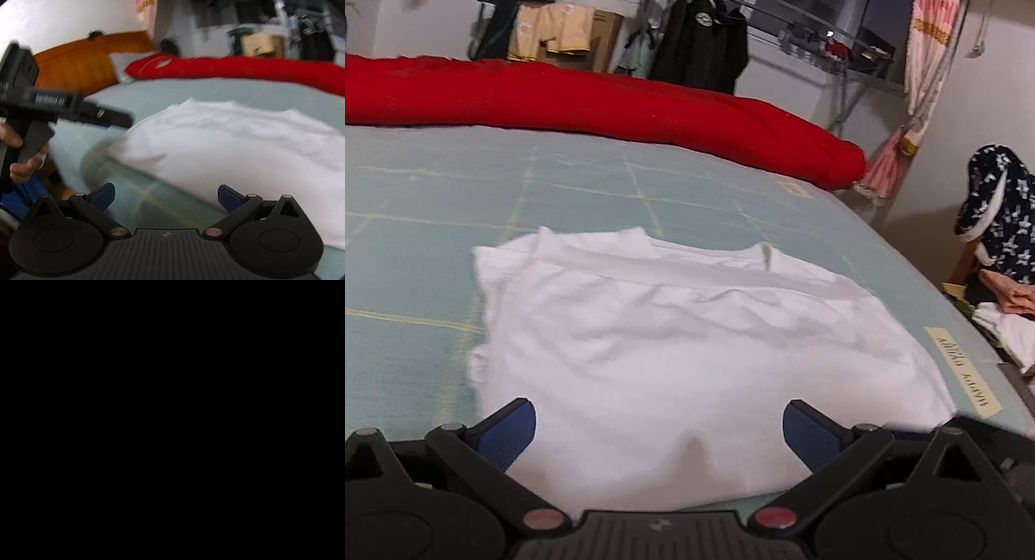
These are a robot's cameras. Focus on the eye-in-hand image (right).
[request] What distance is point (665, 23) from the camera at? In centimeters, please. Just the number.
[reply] 165.4
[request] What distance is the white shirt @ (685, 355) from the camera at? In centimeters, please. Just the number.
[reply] 25.4
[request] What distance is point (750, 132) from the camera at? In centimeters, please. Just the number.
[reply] 86.3
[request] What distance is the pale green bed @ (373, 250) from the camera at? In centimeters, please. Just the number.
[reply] 24.2
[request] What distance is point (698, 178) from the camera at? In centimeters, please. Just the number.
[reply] 66.9
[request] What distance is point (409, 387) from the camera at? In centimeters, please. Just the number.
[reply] 16.5
